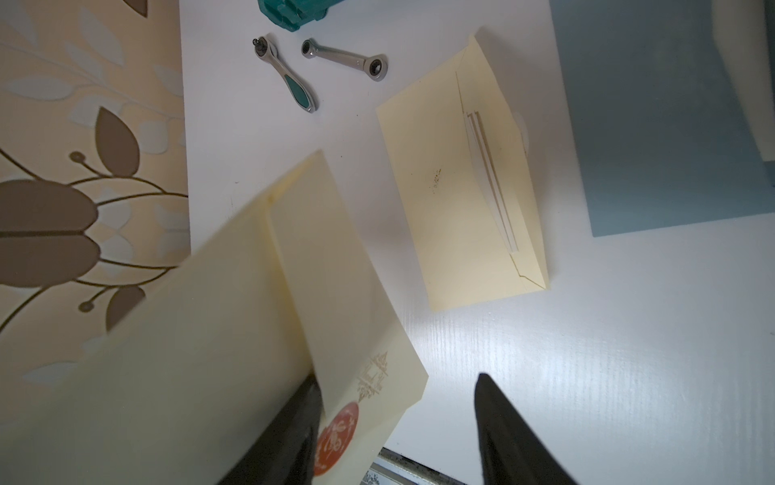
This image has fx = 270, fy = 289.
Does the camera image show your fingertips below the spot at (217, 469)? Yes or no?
no
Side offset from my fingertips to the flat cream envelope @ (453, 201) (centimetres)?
right by 5.7 cm
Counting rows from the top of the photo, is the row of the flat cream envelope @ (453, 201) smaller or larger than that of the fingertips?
smaller
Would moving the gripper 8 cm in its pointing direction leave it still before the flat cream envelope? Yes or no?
yes
